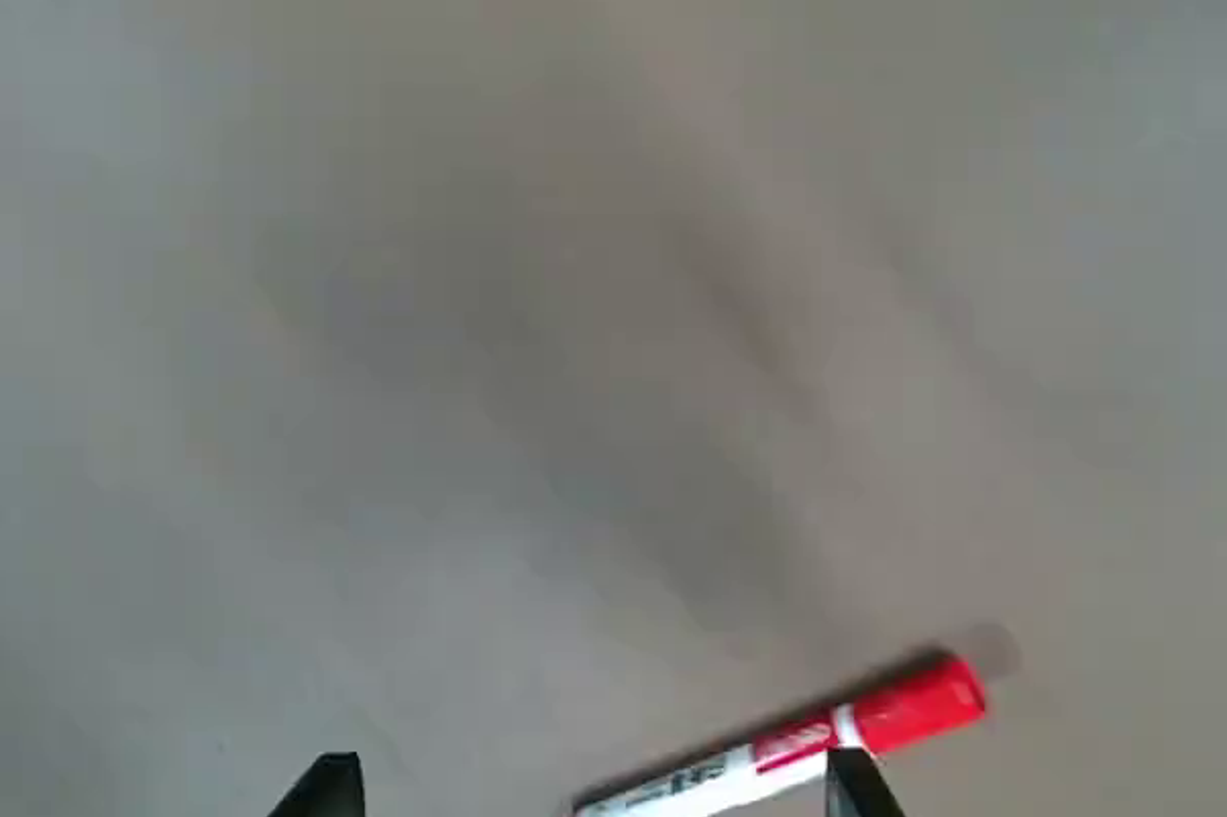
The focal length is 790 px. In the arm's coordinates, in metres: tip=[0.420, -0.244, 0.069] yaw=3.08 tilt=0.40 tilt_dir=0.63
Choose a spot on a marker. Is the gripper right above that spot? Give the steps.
Marker: pixel (934, 699)
Spot straight below the gripper: (691, 591)
Offset right in the image ≈ 0.065 m
Offset up in the image ≈ -0.016 m
Image right, in the arm's axes = (cos(yaw), sin(yaw)) = (cos(3.08), sin(3.08)) = (-0.998, 0.062)
Image up, in the arm's axes = (-sin(yaw), cos(yaw)) = (-0.062, -0.998)
Move = offset right × image right + offset up × image up = 0.065 × (-0.998, 0.062) + (-0.016) × (-0.062, -0.998) = (-0.064, 0.020) m
Goal = tip + move = (0.420, -0.244) + (-0.064, 0.020) = (0.356, -0.224) m
Length of the move = √((-0.064)² + 0.020²) = 0.067 m
Lined up (within 0.02 m)? 0.067 ≥ 0.02, so no
